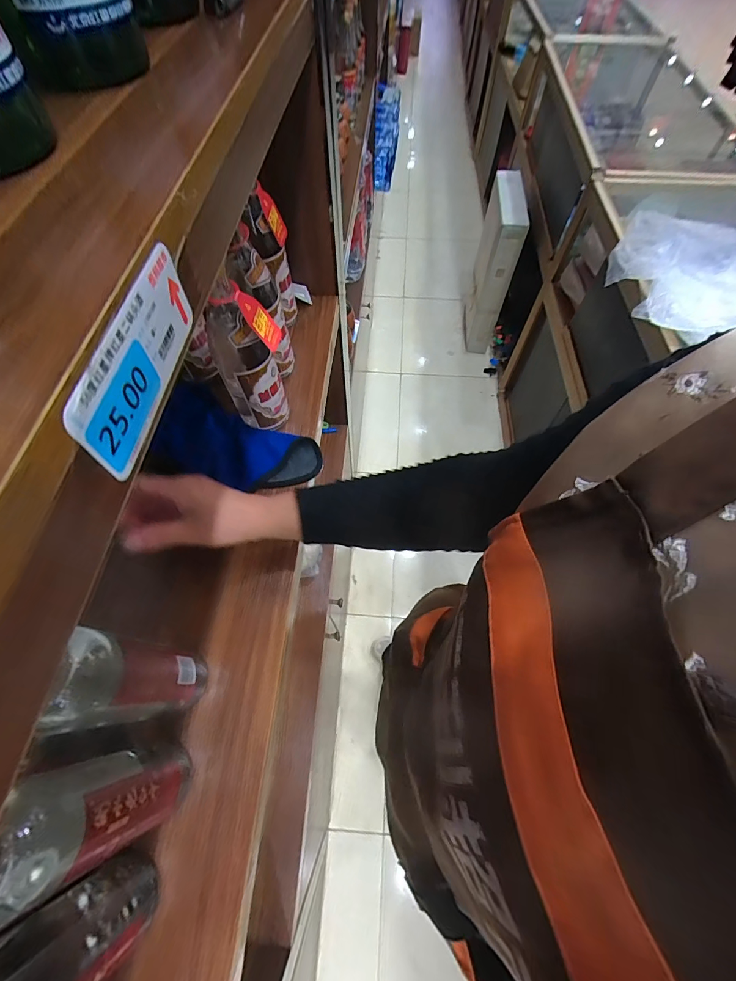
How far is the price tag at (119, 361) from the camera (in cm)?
15.4
